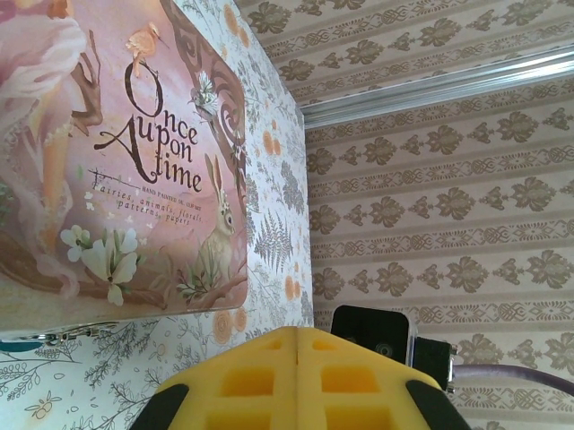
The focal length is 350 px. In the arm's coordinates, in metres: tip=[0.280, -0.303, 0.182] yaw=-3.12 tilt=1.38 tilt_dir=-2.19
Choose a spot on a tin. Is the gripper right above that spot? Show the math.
Tin: at (116, 152)
Where the gripper would land: (67, 352)
Offset right in the picture ≈ -0.003 m
Offset up in the picture ≈ 0.080 m
Picture right, in the arm's axes = (cos(yaw), sin(yaw)) = (cos(-3.12), sin(-3.12)) = (-1.000, -0.022)
Picture up, in the arm's axes = (-sin(yaw), cos(yaw)) = (0.022, -1.000)
Move = offset right × picture right + offset up × picture up = -0.003 × (-1.000, -0.022) + 0.080 × (0.022, -1.000) = (0.005, -0.080) m
New position = tip + move = (0.280, -0.303) + (0.005, -0.080) = (0.285, -0.383) m
Distance to move = √(0.005² + (-0.080)²) = 0.080 m
Lined up (within 0.02 m)? 0.080 ≥ 0.02, so no
